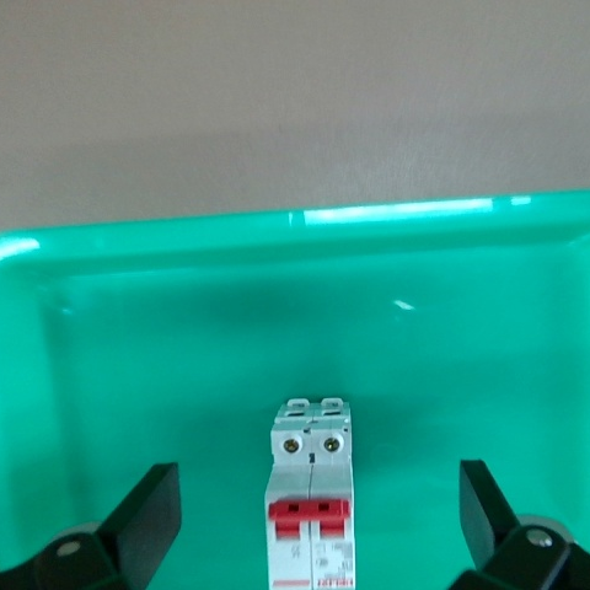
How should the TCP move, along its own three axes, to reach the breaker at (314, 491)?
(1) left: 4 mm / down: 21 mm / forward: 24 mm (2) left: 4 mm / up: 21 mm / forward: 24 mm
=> 1
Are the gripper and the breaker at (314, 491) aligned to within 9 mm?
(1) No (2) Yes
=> 1
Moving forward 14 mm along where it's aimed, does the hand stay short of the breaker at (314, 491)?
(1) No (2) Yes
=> 2
